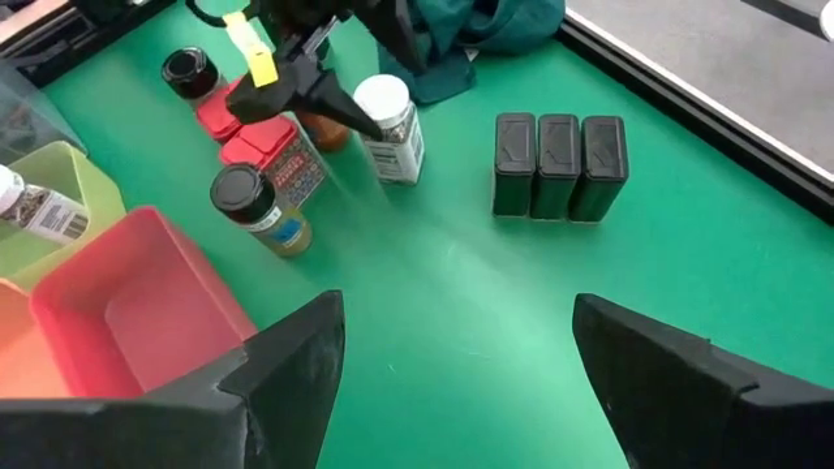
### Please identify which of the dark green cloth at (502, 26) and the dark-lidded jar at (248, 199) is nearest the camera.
The dark-lidded jar

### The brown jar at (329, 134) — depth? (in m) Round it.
About 0.43 m

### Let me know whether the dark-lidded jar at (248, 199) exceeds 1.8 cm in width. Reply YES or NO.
YES

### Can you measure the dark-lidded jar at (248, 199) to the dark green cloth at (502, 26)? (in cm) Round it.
About 30 cm

